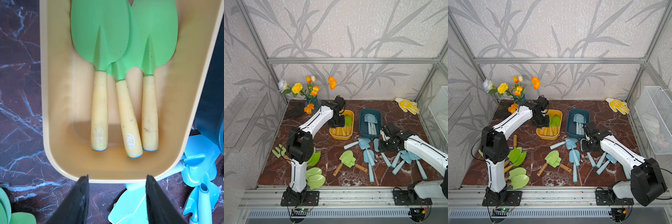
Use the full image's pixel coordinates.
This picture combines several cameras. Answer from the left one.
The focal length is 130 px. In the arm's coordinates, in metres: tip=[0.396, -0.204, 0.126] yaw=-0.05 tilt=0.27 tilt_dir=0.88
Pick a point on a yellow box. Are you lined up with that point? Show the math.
Yellow box: pixel (62, 164)
Going straight down, the gripper lands at: (107, 135)
Offset right in the picture ≈ -0.054 m
Offset up in the picture ≈ -0.018 m
Picture right, in the arm's axes = (cos(yaw), sin(yaw)) = (cos(-0.05), sin(-0.05)) = (0.999, -0.050)
Picture up, in the arm's axes = (-sin(yaw), cos(yaw)) = (0.050, 0.999)
Move = offset right × picture right + offset up × picture up = -0.054 × (0.999, -0.050) + (-0.018) × (0.050, 0.999) = (-0.055, -0.015) m
New position = tip + move = (0.396, -0.204) + (-0.055, -0.015) = (0.341, -0.219) m
Length of the move = √((-0.055)² + (-0.015)²) = 0.057 m
Lined up (within 0.02 m)? 0.057 ≥ 0.02, so no
